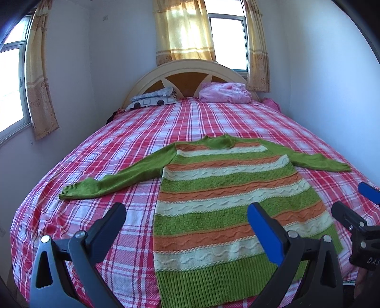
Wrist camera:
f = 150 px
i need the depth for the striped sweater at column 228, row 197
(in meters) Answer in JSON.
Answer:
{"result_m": 0.31}
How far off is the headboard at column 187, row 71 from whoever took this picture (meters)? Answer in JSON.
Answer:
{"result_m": 1.57}
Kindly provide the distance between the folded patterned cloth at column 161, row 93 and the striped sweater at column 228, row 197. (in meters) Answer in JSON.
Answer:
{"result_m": 1.50}
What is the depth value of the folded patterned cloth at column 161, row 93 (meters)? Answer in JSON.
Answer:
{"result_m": 1.49}
